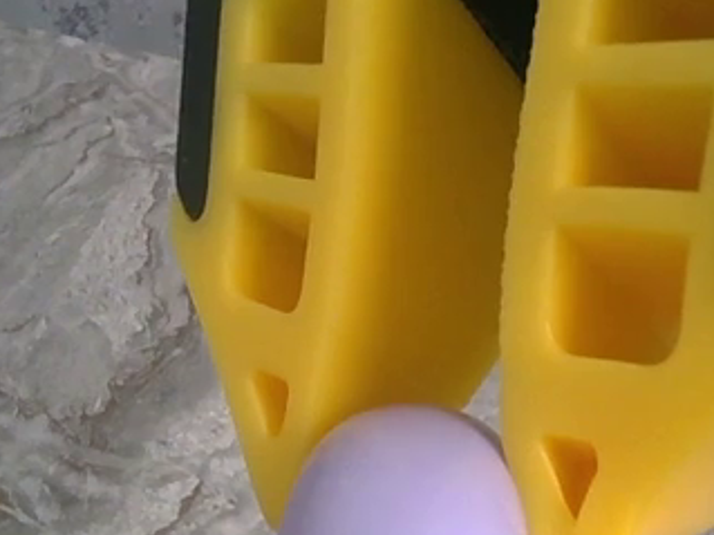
Q: i need the depth for the surface at (106, 77)
Report lengths in meters. Leave out the unit.
A: 0.619
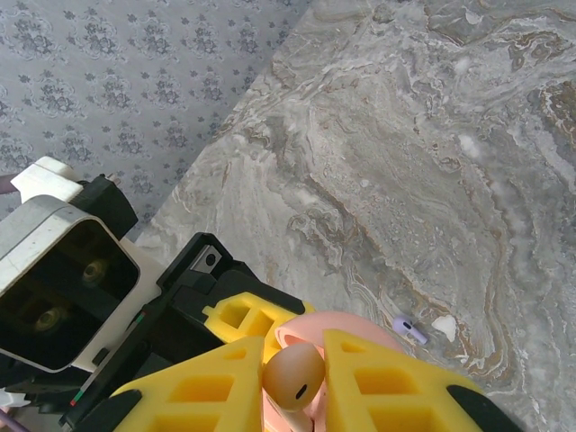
Q: i need the depth for the surface at (375, 370)
Report lengths in meters. Leave out the unit.
A: 0.071
